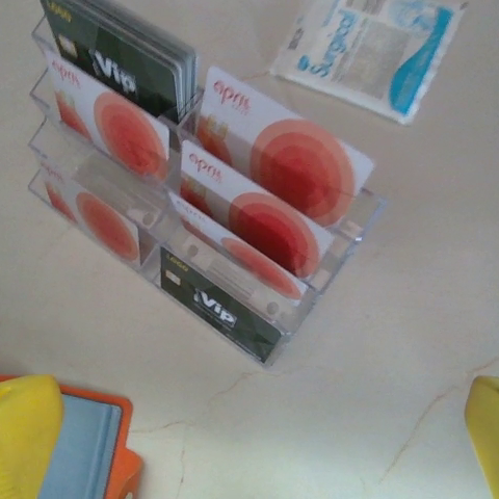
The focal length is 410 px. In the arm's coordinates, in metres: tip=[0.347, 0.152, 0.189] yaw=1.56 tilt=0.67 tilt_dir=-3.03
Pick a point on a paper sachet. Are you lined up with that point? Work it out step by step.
Paper sachet: pixel (369, 42)
Spot straight below the gripper: (286, 354)
Offset right in the image ≈ 0.061 m
Offset up in the image ≈ 0.217 m
Image right, in the arm's axes = (cos(yaw), sin(yaw)) = (cos(1.56), sin(1.56)) = (0.011, 1.000)
Image up, in the arm's axes = (-sin(yaw), cos(yaw)) = (-1.000, 0.011)
Move = offset right * image right + offset up * image up = 0.061 * (0.011, 1.000) + 0.217 * (-1.000, 0.011) = (-0.216, 0.063) m
Goal = tip + move = (0.347, 0.152) + (-0.216, 0.063) = (0.131, 0.215) m
Distance to move = sqrt((-0.216)^2 + 0.063^2) = 0.225 m
Lined up (within 0.02 m)? 0.225 >= 0.02, so no
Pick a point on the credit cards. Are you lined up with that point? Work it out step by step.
Credit cards: pixel (291, 172)
Spot straight below the gripper: (286, 354)
Offset right in the image ≈ 0.006 m
Offset up in the image ≈ 0.086 m
Image right, in the arm's axes = (cos(yaw), sin(yaw)) = (cos(1.56), sin(1.56)) = (0.011, 1.000)
Image up, in the arm's axes = (-sin(yaw), cos(yaw)) = (-1.000, 0.011)
Move = offset right * image right + offset up * image up = 0.006 * (0.011, 1.000) + 0.086 * (-1.000, 0.011) = (-0.086, 0.007) m
Goal = tip + move = (0.347, 0.152) + (-0.086, 0.007) = (0.261, 0.159) m
Distance to move = sqrt((-0.086)^2 + 0.007^2) = 0.086 m
Lined up (within 0.02 m)? 0.086 >= 0.02, so no
